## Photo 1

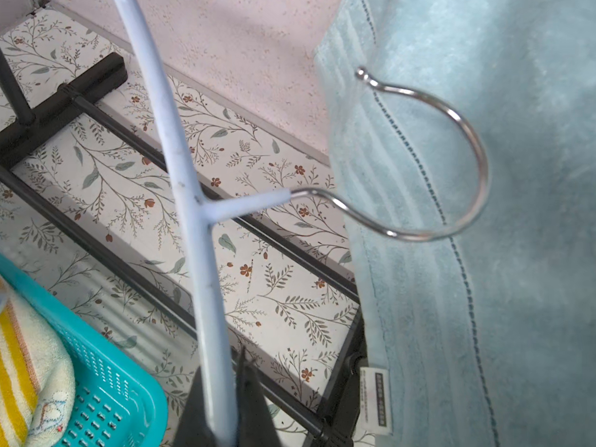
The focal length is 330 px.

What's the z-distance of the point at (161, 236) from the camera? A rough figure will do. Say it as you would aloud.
forty-five centimetres
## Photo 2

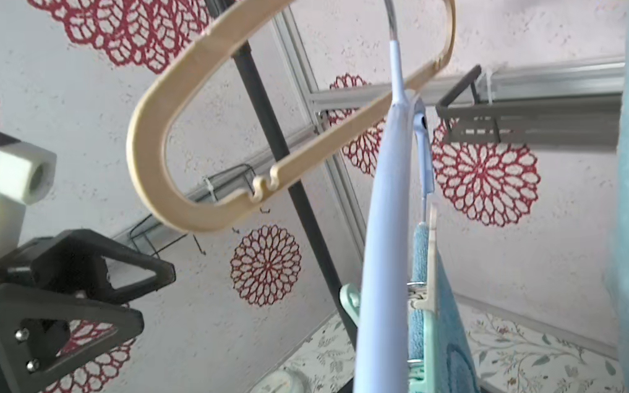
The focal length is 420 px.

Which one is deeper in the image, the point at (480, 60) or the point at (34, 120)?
the point at (34, 120)
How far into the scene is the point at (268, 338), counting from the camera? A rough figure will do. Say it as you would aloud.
ninety-five centimetres
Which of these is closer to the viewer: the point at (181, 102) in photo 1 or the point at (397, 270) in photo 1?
the point at (397, 270) in photo 1
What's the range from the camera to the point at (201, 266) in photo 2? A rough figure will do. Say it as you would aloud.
eighty-five centimetres
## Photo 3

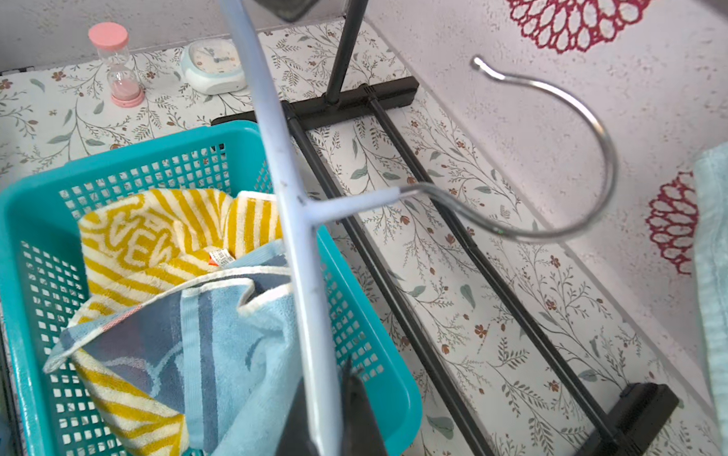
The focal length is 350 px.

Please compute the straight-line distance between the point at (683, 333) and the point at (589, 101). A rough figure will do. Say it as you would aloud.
thirty-five centimetres
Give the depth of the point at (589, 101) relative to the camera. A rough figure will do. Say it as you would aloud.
fifty-four centimetres
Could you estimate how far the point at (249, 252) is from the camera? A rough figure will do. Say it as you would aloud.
thirty-two centimetres
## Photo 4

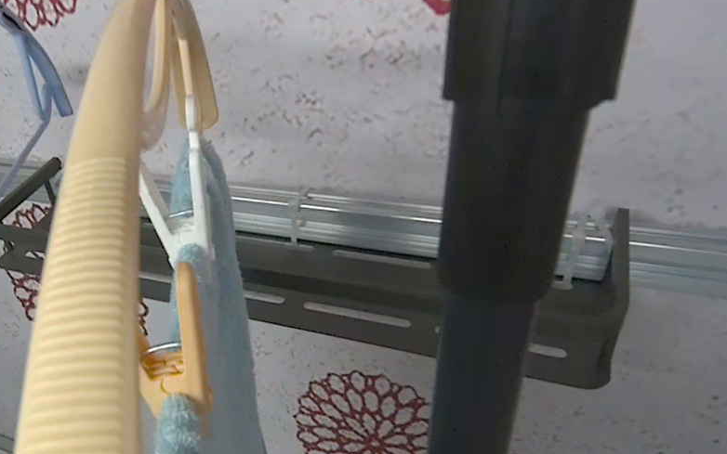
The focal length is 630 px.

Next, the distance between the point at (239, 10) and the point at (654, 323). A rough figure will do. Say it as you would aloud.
thirty-seven centimetres
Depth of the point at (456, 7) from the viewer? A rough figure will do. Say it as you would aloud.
fourteen centimetres
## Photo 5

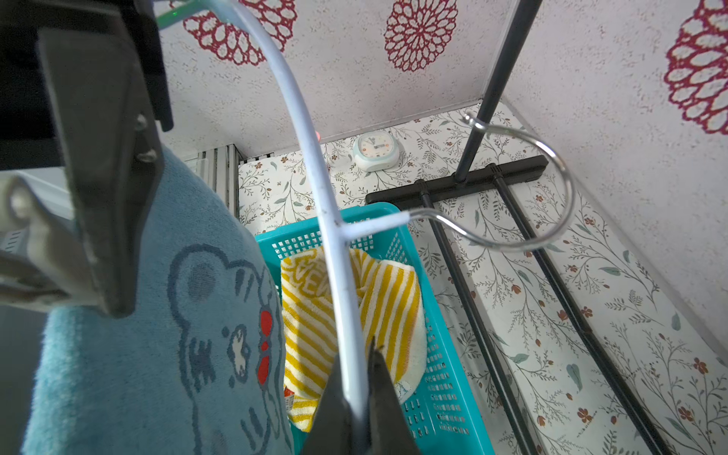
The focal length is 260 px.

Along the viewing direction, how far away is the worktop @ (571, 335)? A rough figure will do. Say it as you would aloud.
forty-one centimetres
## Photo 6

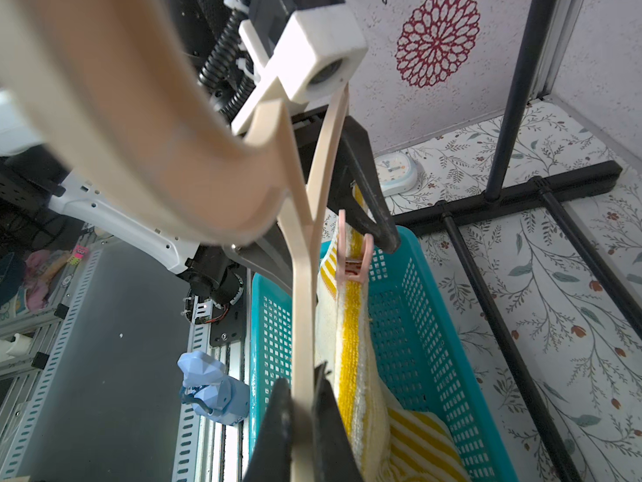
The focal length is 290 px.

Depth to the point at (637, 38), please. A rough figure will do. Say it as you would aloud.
fifty centimetres
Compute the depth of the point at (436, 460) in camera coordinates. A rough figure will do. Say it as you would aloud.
thirty-five centimetres
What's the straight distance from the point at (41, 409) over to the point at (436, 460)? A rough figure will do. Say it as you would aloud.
seventy-four centimetres
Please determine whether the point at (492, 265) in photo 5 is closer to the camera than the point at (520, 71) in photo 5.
yep
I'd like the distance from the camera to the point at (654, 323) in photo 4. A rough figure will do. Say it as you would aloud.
fifty-two centimetres
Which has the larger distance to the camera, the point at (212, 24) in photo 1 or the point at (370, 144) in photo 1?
the point at (212, 24) in photo 1
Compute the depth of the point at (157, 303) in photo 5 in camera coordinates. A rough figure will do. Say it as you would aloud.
ten centimetres
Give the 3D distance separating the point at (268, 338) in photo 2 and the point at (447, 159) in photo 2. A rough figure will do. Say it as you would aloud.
fifty-five centimetres
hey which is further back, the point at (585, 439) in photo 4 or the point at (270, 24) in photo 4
the point at (585, 439) in photo 4
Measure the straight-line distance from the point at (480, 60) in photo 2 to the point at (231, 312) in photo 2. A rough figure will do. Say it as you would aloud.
sixty-five centimetres
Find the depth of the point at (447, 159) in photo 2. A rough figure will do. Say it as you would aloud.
seventy-three centimetres
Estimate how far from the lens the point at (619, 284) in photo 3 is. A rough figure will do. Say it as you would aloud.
sixty-one centimetres
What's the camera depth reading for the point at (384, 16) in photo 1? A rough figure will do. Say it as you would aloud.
twenty centimetres
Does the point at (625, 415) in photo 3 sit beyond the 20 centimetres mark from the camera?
yep
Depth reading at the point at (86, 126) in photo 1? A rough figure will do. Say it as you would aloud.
forty-eight centimetres
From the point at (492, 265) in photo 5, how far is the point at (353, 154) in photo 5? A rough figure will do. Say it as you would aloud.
thirty-eight centimetres
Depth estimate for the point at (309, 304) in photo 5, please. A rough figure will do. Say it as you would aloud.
thirty-nine centimetres
